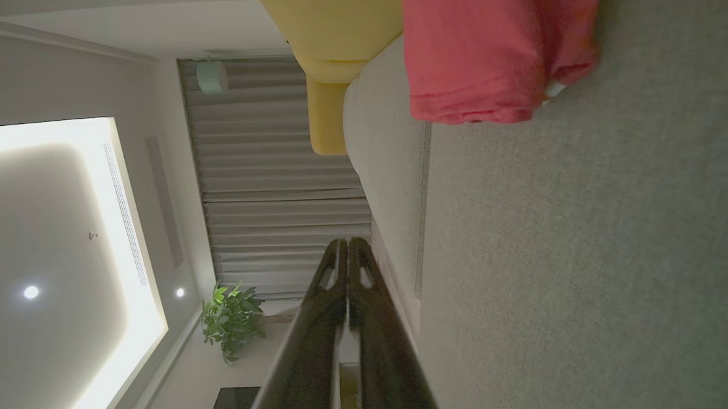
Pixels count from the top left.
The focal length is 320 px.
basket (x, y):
not in frame
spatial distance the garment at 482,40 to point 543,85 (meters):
0.04
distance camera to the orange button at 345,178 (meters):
no orange button in view
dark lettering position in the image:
not in the image
